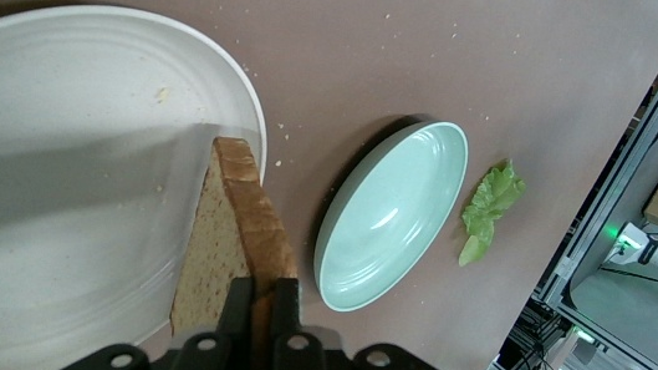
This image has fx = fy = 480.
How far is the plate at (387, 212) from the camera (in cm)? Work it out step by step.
Real size ≈ 19.3 cm
Edges: (325, 302), (450, 123)
Size in pixels = √((450 − 325)² + (302 − 123)²) = 218 px
Depth = focal length × real size / size in pixels = 480 × 19.3 / 218 = 42.5 cm
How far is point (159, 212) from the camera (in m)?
0.269
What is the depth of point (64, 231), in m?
0.234
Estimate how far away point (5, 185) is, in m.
0.204
